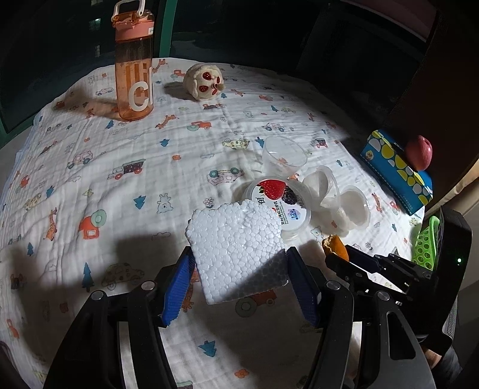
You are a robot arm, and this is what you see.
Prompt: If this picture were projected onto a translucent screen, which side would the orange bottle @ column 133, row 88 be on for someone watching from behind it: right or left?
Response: right

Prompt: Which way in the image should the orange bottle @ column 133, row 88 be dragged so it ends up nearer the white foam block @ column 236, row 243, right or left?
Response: right

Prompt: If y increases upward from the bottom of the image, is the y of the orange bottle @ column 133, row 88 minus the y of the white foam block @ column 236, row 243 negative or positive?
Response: positive

